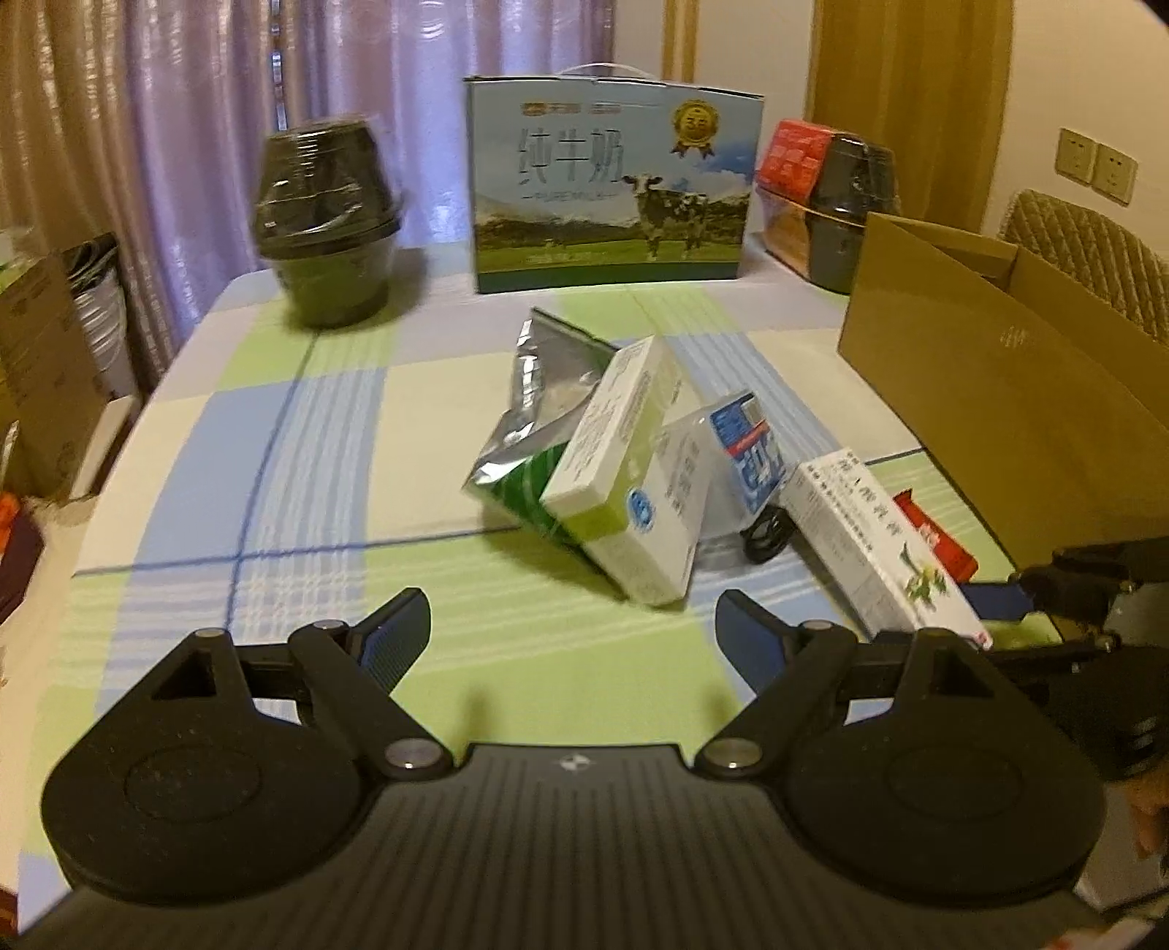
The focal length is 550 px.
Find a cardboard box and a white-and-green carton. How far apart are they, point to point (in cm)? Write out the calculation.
Cardboard box: at (1037, 397), depth ~ 21.9 cm
White-and-green carton: at (630, 479), depth ~ 22.0 cm
Offset in the image plane ~ 23.6 cm
Depth offset = 22.0 - 21.9 = 0.1 cm
Straight-line distance = sqrt(offset in the image plane**2 + depth offset**2) = sqrt(23.6**2 + 0.1**2) = 23.6 cm
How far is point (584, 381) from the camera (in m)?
0.287
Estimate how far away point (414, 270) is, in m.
0.525
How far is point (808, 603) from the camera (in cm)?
23.6
